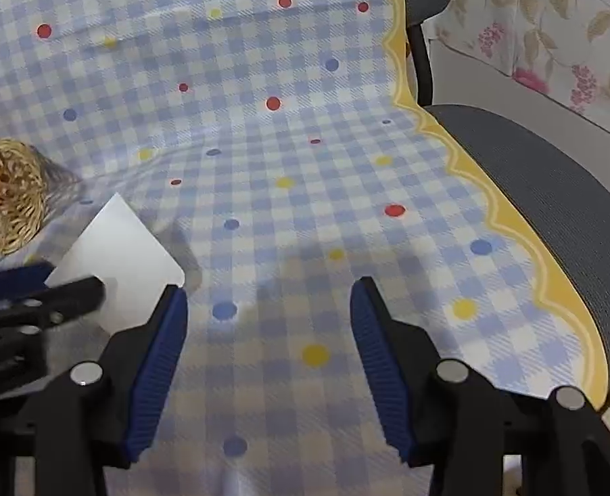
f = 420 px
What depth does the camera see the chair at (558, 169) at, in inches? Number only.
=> 12.1
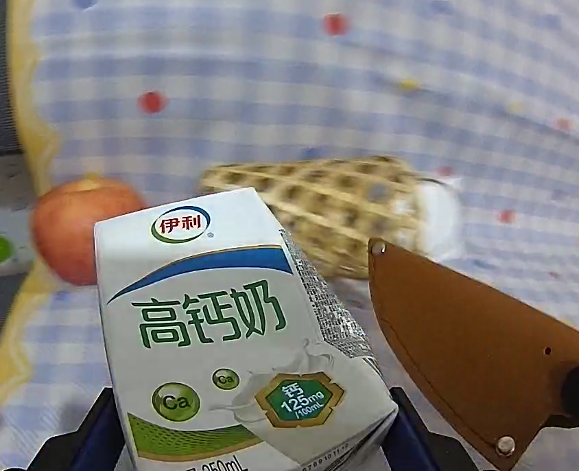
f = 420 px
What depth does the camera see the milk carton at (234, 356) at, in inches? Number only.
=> 4.3
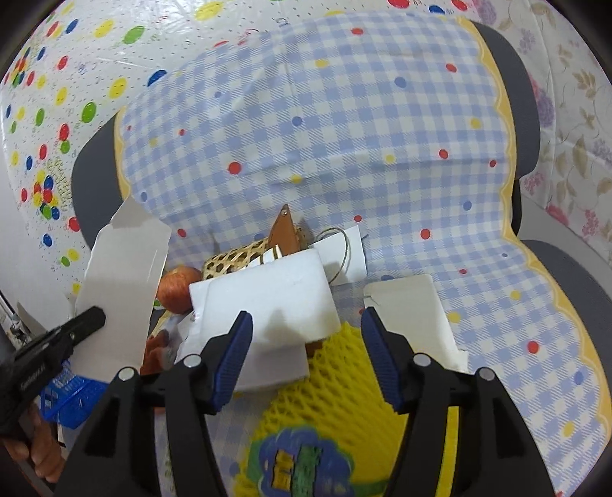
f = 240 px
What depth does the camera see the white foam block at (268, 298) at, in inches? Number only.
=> 6.6
